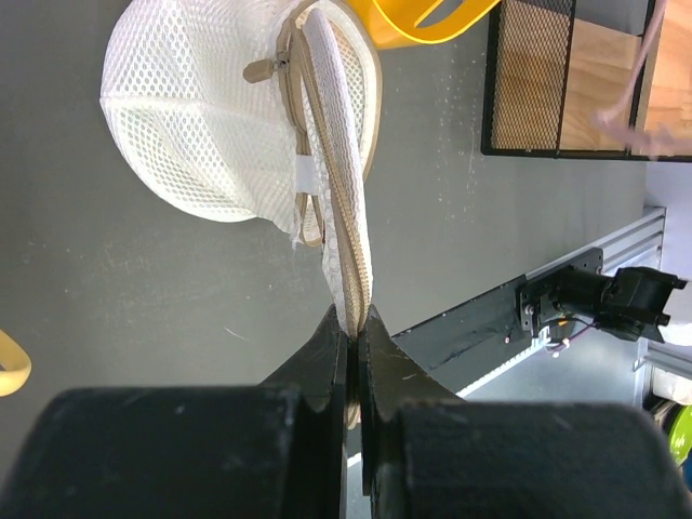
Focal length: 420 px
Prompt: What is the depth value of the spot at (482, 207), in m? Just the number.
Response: 0.501

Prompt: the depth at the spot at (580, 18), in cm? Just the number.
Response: 51.9

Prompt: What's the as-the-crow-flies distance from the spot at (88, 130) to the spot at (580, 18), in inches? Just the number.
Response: 22.1

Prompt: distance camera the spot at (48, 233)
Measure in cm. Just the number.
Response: 28.0

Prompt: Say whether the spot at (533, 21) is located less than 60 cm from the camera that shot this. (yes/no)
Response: Yes

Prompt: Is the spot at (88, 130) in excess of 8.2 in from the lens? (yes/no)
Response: Yes

